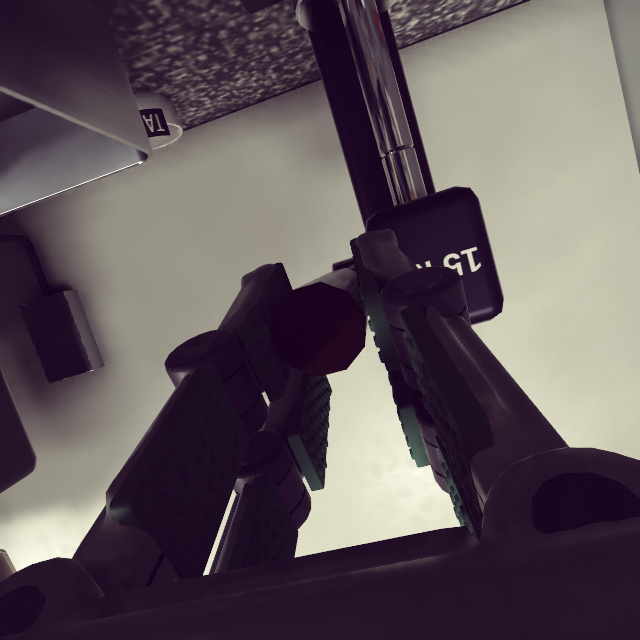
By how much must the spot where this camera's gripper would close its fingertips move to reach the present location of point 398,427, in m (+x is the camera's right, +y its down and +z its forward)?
(0.095, 0.130, 0.438)

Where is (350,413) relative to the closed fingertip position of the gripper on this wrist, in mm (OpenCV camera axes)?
(34, 113, 443)

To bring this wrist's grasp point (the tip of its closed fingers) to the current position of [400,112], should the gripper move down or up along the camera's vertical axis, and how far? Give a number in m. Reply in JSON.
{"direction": "up", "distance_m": 0.102}

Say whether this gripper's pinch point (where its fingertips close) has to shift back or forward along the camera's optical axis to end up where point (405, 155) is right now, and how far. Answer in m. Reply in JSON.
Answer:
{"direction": "forward", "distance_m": 0.072}

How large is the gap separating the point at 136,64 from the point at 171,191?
0.194 metres

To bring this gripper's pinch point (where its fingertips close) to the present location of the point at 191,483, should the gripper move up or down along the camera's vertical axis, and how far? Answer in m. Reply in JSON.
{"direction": "down", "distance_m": 0.018}

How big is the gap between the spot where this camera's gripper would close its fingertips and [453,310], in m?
0.052

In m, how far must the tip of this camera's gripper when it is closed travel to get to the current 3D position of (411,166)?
0.113

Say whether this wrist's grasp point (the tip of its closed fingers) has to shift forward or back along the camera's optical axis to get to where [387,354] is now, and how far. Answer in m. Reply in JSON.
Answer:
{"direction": "back", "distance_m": 0.031}

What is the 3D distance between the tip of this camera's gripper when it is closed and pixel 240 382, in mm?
43

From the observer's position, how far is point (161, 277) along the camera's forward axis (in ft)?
1.880

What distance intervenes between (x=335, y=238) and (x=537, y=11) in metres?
0.324

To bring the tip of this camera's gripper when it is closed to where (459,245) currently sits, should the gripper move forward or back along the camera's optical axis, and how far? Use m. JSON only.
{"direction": "forward", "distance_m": 0.054}

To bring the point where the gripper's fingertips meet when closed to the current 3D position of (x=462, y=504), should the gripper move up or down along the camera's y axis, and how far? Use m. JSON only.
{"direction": "down", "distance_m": 0.024}

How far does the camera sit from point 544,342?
20.82 inches

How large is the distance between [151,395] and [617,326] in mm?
592

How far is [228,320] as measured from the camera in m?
0.104

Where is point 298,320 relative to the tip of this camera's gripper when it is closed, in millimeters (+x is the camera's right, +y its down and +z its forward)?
(-11, -8, -28)

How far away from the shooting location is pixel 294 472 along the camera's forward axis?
10.7 cm

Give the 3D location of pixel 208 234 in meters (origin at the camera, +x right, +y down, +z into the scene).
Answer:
(-0.141, -0.108, 0.557)
